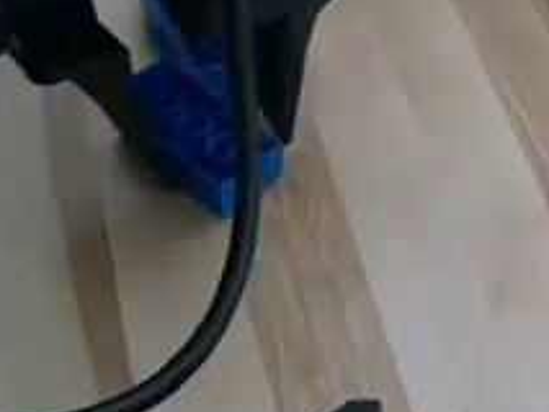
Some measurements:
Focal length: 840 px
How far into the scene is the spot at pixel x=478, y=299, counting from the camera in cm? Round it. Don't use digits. thirty-two centimetres
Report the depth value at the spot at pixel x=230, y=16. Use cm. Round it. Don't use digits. twenty-three centimetres
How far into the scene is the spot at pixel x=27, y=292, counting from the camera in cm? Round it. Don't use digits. thirty-two centimetres
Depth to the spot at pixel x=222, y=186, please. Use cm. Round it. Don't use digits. thirty-two centimetres
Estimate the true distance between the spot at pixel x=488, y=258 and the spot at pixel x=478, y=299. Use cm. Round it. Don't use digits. two centimetres
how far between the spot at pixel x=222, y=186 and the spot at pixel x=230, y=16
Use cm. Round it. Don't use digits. ten centimetres
